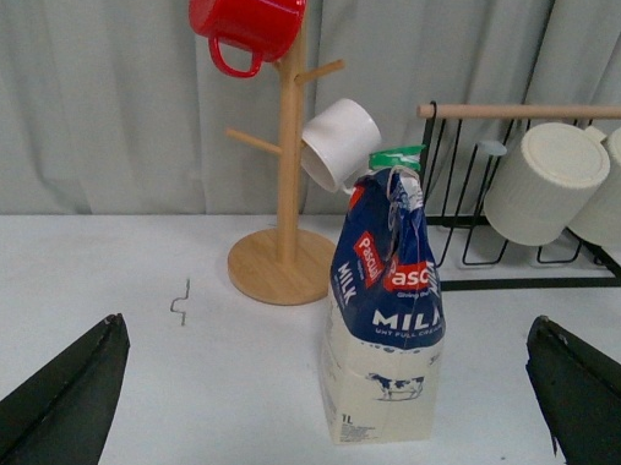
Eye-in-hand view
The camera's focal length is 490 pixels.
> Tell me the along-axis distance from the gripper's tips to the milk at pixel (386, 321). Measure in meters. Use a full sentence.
Depth-wise, along the approach, the milk at pixel (386, 321) lies in front of the fingers by 0.135 meters.
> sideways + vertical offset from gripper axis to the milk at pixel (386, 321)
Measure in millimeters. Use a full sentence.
To center the milk at pixel (386, 321) on the tool axis, the gripper moves 55 millimeters right and 122 millimeters down.
